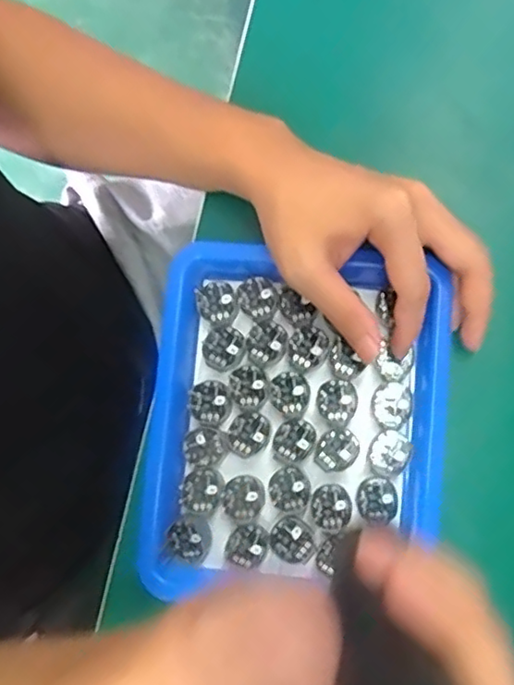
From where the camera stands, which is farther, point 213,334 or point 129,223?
point 129,223

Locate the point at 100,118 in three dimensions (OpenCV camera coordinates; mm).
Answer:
(-96, -138, 389)

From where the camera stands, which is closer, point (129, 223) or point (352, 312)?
point (352, 312)

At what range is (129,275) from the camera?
19.85 inches

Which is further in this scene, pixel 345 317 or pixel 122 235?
pixel 122 235

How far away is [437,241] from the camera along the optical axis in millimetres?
334

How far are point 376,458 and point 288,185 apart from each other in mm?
169

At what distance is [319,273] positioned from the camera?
0.32m

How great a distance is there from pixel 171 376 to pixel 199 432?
0.130ft

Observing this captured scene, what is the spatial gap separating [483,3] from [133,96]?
457mm

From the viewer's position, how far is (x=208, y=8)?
1363 mm

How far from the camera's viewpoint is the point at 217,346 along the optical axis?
1.264 ft

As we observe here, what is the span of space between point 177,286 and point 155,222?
149 mm

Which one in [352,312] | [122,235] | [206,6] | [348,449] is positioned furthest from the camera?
[206,6]

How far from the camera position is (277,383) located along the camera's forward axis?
1.234 ft

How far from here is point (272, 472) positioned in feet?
1.23

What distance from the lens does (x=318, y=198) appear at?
32.8 centimetres

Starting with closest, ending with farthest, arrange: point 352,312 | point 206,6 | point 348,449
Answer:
point 352,312, point 348,449, point 206,6

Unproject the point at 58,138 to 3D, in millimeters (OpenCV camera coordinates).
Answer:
(-127, -131, 407)

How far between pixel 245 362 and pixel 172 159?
0.14 metres

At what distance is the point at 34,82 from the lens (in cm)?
40.1

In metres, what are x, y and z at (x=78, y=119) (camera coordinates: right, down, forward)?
(-0.111, -0.140, 0.397)

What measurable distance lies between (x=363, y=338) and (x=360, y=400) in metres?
0.05
